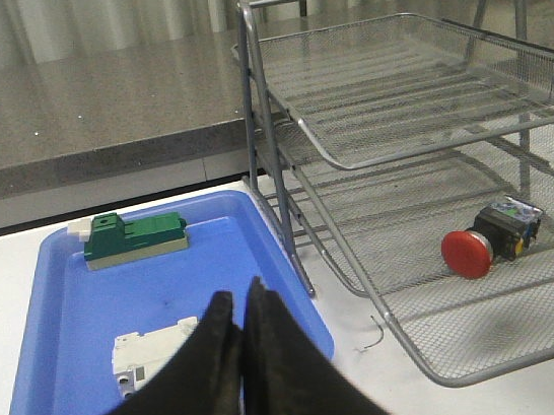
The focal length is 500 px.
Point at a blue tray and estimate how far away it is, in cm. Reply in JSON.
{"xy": [82, 306], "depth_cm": 52.6}
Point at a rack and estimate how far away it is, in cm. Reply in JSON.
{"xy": [405, 121], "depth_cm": 46.2}
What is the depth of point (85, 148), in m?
0.66
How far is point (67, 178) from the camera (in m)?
0.67
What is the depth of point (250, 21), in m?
0.47
